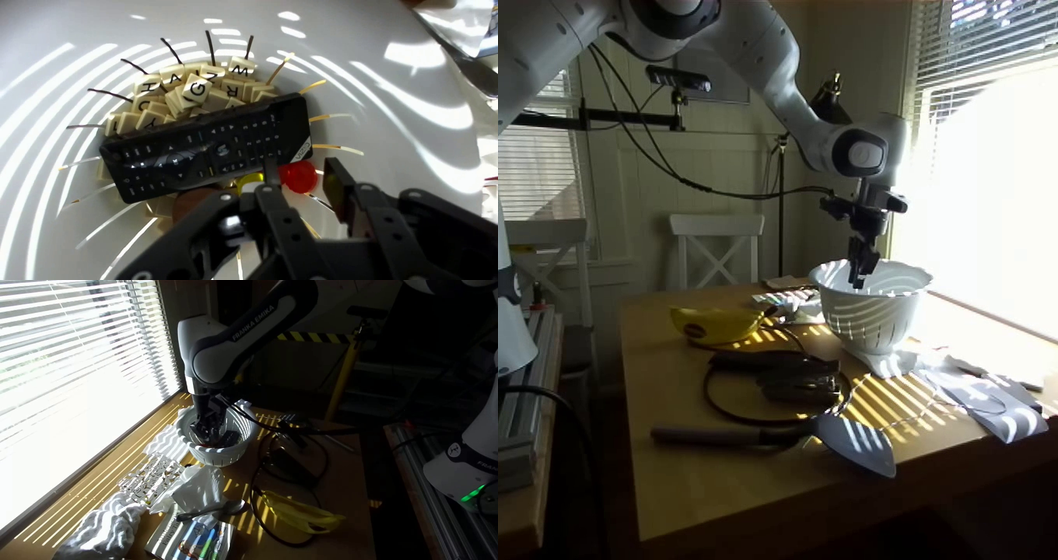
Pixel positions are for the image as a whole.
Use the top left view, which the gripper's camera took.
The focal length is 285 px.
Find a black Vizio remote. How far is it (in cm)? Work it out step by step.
Position in the image: (210, 147)
Edges: (109, 172), (309, 125)
Apparent size = sqrt((309 - 109)**2 + (172 - 125)**2) = 205 px
Real size ~ 15.8 cm
Distance = focal length * real size / apparent size = 285 * 15.8 / 205 = 22.0 cm
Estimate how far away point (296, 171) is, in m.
0.252
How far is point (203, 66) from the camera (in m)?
0.223
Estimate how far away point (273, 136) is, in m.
0.224
